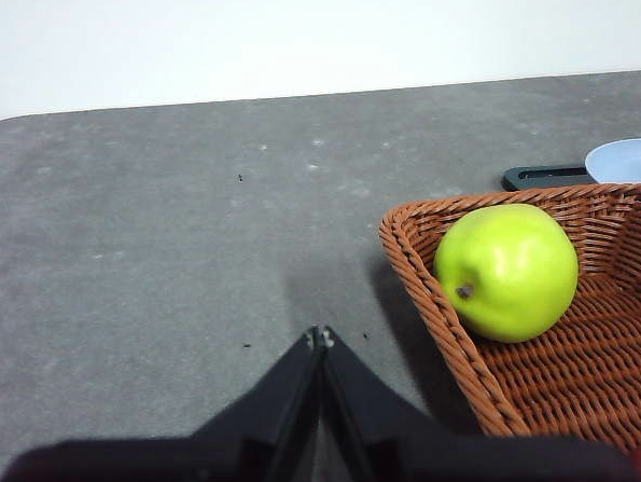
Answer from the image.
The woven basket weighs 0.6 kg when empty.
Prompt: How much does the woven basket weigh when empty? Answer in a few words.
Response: 0.6 kg

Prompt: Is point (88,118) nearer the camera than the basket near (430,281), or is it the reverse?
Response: The closer one is the basket near (430,281).

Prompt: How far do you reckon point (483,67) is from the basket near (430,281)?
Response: 62.2 cm or so.

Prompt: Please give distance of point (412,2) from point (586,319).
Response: About 54.9 cm, straight-line.

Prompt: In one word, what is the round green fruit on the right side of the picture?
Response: Apple

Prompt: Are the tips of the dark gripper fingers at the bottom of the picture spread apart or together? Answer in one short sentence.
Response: The tips of the gripper fingers are together.

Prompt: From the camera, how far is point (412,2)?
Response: About 68.9 cm from the camera.

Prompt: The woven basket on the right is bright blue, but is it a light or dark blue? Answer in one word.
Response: Brown

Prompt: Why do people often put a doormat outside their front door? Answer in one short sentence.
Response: People use it to wipe dirt off their shoes before going inside.

